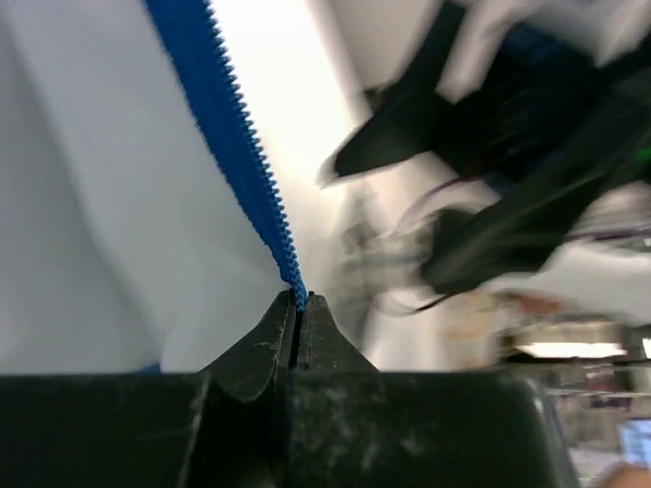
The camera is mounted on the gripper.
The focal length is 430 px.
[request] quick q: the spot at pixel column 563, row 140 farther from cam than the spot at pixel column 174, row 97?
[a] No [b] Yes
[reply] [a]
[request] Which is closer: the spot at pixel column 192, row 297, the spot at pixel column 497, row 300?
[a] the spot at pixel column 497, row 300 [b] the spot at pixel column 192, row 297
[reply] [b]
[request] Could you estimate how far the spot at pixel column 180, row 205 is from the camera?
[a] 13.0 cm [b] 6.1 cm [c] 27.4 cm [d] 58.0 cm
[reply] [c]
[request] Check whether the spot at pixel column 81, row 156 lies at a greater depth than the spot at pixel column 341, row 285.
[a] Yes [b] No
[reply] [b]
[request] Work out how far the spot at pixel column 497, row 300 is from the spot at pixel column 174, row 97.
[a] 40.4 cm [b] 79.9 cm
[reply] [b]
